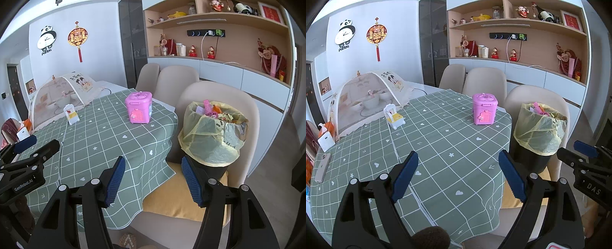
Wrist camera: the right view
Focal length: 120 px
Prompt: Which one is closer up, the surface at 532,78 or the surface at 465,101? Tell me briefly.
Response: Should be the surface at 465,101.

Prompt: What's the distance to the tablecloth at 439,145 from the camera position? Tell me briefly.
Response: About 33.3 centimeters from the camera.

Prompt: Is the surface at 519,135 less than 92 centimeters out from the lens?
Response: Yes.

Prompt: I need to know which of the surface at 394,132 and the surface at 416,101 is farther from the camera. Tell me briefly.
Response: It's the surface at 416,101.

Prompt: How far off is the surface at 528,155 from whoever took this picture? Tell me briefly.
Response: That's 40.0 centimeters.

